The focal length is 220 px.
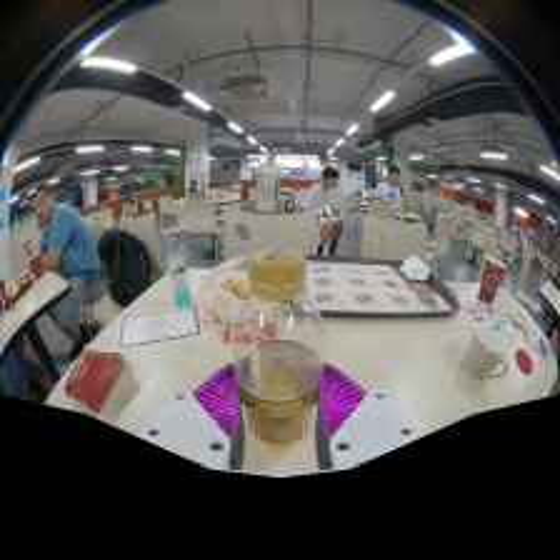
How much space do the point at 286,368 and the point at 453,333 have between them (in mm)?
409

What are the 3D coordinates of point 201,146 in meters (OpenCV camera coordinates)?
(-2.461, -4.070, 5.470)

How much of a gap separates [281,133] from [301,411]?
8.08 m

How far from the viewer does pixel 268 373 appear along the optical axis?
0.09 meters

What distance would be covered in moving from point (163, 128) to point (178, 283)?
667.0cm

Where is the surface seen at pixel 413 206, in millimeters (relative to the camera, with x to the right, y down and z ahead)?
(3986, -2185, 5430)

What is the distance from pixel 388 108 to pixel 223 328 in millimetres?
6163

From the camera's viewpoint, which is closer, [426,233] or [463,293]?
[463,293]

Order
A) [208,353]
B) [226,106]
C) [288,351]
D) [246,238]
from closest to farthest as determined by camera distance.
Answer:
[288,351], [208,353], [246,238], [226,106]

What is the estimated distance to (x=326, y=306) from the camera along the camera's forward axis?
41.2cm

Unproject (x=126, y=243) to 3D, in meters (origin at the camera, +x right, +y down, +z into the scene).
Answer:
(-0.737, -0.167, 0.835)

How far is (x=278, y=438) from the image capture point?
11.4 cm

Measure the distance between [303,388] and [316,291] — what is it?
37.8cm

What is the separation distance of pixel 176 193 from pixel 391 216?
20.995 feet

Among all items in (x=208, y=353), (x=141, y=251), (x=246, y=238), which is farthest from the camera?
(x=141, y=251)

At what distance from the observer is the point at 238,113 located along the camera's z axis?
4701 mm

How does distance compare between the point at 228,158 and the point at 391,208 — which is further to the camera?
the point at 228,158

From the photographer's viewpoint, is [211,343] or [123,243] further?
[123,243]

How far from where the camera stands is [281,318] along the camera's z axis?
0.09 m

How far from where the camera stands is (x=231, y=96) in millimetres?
2933

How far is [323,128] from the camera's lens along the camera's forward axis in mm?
5911

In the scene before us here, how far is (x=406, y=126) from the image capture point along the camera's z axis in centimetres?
363.9

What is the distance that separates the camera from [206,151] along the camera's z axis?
18.529 ft
